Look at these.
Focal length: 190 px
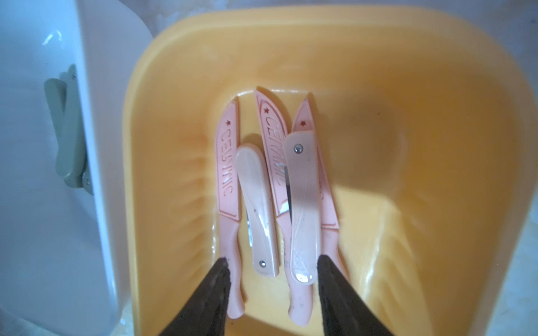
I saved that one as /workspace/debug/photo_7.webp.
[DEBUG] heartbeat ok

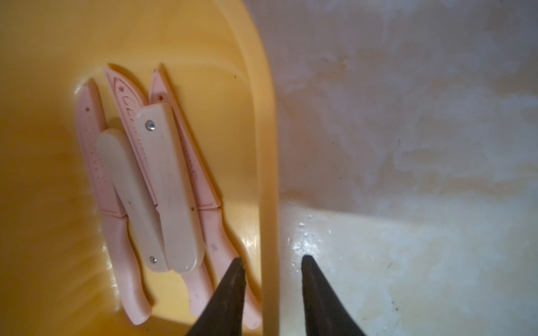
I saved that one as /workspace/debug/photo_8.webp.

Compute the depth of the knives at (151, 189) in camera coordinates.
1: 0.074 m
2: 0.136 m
2: 0.136 m

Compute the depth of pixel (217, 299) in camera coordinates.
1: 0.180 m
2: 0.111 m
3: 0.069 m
3: 0.069 m

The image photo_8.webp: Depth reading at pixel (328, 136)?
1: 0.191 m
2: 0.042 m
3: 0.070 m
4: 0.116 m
4: 0.116 m

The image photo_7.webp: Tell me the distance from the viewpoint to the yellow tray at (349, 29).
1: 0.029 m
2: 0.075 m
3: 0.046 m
2: 0.075 m

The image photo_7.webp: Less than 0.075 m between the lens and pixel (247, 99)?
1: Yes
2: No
2: No

